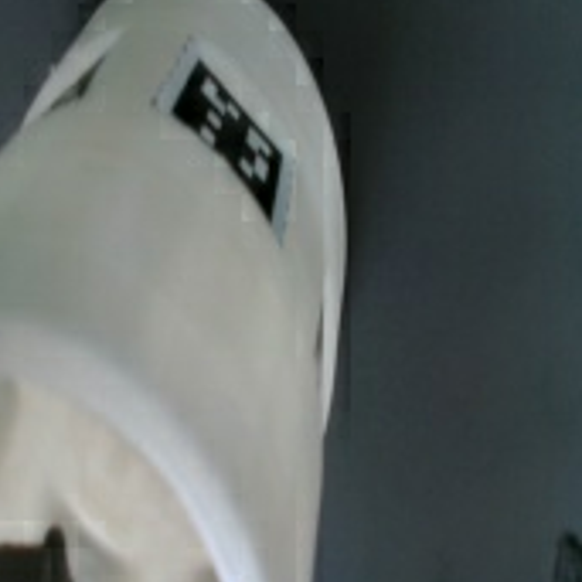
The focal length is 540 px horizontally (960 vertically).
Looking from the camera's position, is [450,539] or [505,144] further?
[450,539]

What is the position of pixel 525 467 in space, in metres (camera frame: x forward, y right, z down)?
(0.169, 0.072, 0.031)

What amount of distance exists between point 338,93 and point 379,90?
0.036 ft

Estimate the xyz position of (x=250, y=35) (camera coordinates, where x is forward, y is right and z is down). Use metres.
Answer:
(0.128, -0.010, -0.034)

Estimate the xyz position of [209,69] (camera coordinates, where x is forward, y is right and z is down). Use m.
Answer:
(0.107, -0.016, -0.025)

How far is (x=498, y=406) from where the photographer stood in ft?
0.542

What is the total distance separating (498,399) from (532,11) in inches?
2.49

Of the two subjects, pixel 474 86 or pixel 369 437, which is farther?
pixel 369 437

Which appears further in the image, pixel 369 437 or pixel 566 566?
pixel 369 437

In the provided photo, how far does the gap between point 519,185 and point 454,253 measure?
0.065 feet

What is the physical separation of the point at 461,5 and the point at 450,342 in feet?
0.177

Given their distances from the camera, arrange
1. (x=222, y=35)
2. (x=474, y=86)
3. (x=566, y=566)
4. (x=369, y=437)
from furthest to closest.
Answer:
(x=369, y=437)
(x=474, y=86)
(x=222, y=35)
(x=566, y=566)

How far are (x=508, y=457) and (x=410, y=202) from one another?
56 mm

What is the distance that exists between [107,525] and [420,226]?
95 mm

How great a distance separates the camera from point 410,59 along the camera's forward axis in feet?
0.481

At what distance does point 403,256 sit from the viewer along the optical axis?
15.7 centimetres

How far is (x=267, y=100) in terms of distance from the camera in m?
0.116

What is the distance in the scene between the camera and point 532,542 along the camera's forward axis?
0.571ft

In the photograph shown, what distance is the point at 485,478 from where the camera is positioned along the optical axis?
0.558 ft

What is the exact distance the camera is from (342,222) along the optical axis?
14.8 centimetres

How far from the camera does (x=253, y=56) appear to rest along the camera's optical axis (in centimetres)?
12.3

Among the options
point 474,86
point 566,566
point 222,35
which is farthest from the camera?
point 474,86

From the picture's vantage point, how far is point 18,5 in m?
0.147
